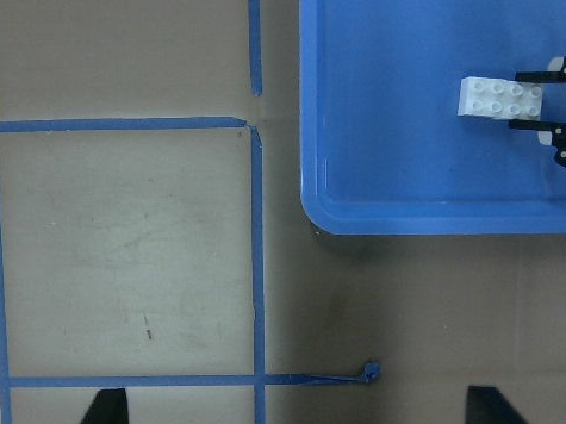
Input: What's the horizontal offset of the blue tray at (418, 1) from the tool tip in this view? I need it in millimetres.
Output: 126 right
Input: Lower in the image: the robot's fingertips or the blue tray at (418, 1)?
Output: the robot's fingertips
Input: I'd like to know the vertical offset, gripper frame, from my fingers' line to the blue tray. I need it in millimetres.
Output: 189 up
